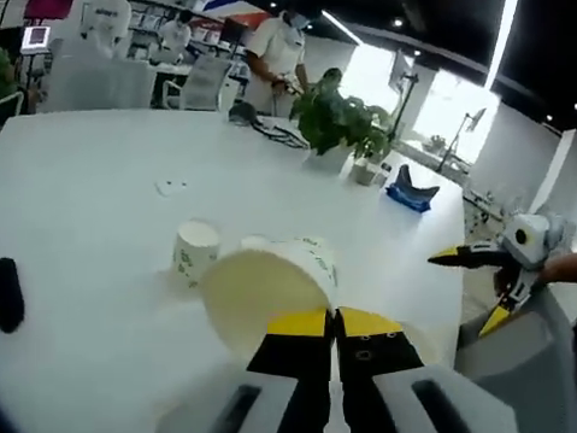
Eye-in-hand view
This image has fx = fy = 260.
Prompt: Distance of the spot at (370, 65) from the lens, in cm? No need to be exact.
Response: Around 499 cm

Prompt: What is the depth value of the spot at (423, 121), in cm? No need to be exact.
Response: Around 483 cm

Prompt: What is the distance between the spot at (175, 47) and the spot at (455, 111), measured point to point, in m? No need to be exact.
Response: Around 5.67 m

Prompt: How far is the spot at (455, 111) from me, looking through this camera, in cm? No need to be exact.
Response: Around 435 cm

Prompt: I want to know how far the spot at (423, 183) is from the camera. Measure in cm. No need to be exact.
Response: Around 124 cm

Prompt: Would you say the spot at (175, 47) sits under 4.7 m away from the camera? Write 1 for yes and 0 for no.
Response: 1

